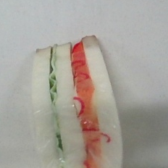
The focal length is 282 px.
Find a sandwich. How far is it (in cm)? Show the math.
Position in the image: (76, 116)
Edge pixels: (41, 161), (122, 152)
Span in the image = √((122 - 41)² + (161 - 152)²) = 81 px
Physical span ≈ 4.4 cm
Distance from the camera = focal length × physical span / span in the image = 282 × 4.4 / 81 = 15.3 cm
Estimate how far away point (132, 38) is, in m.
0.212
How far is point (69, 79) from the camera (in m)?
0.176
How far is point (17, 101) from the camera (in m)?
0.216
